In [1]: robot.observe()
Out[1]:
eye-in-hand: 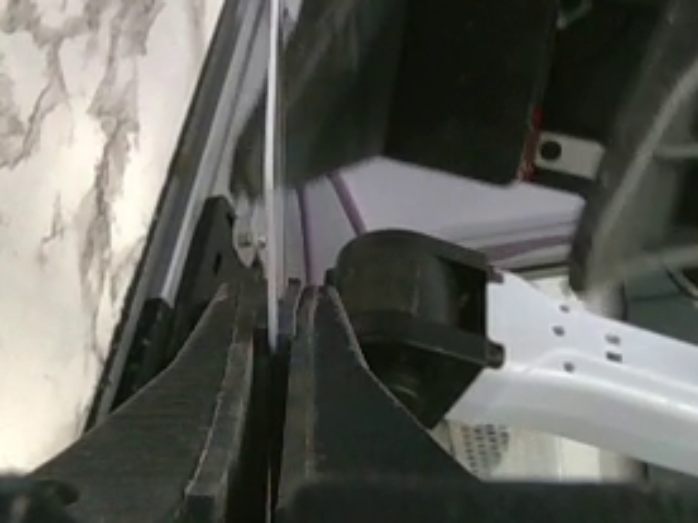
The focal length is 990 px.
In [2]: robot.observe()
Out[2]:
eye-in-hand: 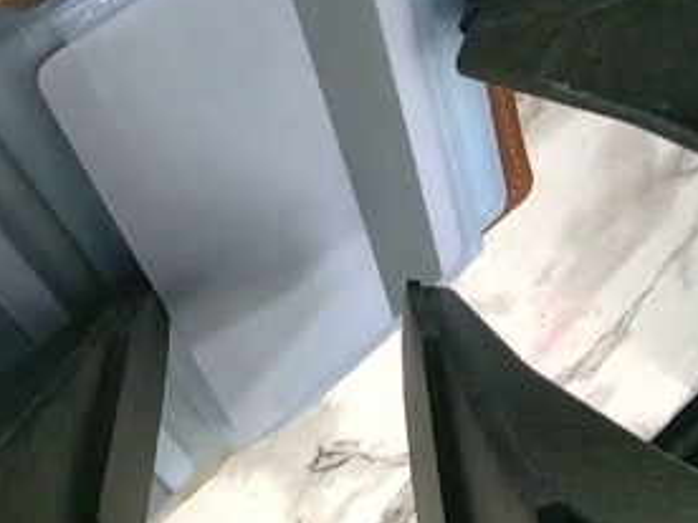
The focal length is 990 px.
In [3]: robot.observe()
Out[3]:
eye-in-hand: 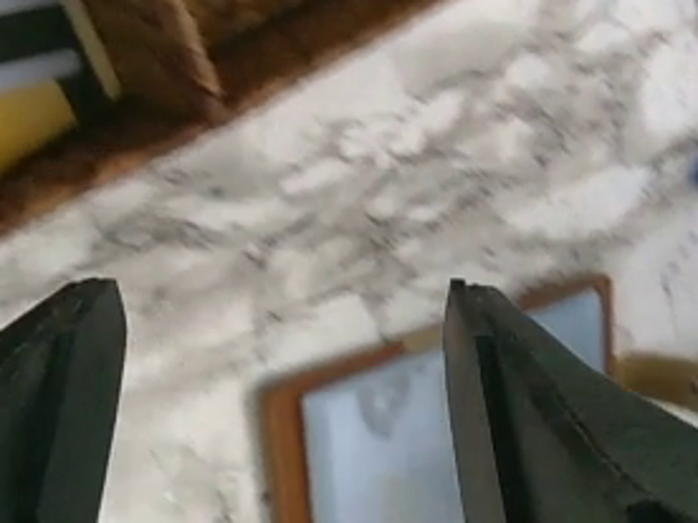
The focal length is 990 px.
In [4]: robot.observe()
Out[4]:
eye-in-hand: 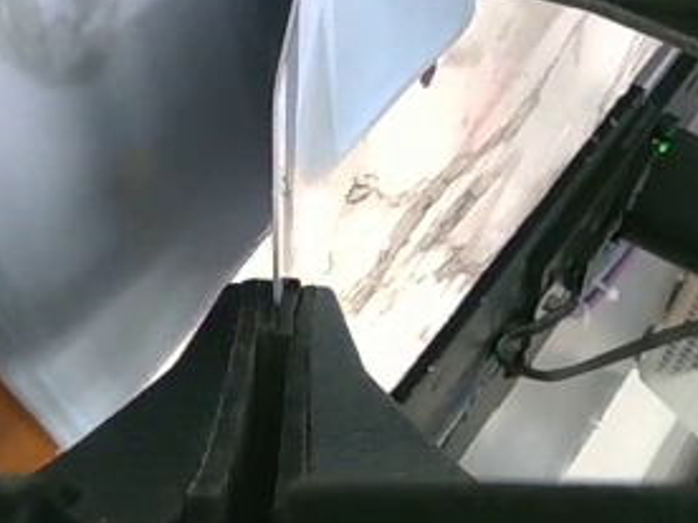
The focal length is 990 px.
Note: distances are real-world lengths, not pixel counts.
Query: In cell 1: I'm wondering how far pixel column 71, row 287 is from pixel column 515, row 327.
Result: My estimate is 7.8 inches.
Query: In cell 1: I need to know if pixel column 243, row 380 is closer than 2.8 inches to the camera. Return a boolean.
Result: False
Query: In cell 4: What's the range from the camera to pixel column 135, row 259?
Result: Roughly 5.9 inches.
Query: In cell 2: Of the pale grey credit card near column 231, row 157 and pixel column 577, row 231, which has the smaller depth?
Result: The pale grey credit card near column 231, row 157 sits closer.
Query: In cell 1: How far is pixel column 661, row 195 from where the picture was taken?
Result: It's 8.1 inches away.
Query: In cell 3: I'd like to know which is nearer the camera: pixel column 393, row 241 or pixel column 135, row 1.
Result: Going with pixel column 135, row 1.
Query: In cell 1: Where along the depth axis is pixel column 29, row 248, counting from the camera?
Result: Close to 15.6 inches.
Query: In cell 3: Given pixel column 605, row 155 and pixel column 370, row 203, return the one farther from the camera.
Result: Pixel column 605, row 155, by depth.
